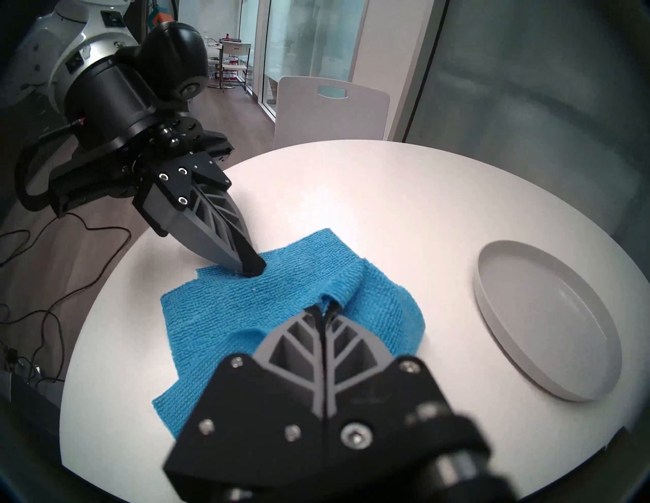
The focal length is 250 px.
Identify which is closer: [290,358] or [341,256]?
[290,358]

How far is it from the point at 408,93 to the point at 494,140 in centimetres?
42.3

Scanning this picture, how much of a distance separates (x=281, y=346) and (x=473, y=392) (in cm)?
14.0

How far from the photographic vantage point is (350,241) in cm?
24.0

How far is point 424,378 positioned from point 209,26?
6006 millimetres

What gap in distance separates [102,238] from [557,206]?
6.014ft

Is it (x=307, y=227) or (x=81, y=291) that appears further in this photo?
(x=81, y=291)

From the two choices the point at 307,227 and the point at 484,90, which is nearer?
the point at 307,227

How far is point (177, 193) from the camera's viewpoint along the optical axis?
137mm

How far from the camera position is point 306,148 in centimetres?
41.1

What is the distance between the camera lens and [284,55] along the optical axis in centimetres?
258.2

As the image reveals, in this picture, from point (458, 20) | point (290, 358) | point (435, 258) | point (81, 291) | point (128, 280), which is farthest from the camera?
point (81, 291)

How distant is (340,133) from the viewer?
3.081 feet

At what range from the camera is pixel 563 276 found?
23.7 centimetres

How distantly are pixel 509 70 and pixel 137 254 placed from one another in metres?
1.08

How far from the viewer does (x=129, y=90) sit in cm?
12.2

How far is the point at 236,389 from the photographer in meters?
0.06

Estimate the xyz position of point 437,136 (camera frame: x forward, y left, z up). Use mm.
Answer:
(999, -490, 462)

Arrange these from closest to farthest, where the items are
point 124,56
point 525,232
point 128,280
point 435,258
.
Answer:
point 124,56, point 128,280, point 435,258, point 525,232

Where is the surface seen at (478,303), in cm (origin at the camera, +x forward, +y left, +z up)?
(19.8, -13.4, -5.0)

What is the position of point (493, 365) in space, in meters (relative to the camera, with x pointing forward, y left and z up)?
(0.158, -0.123, -0.087)

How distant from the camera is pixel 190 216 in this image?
0.474ft

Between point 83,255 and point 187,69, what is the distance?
146.9cm
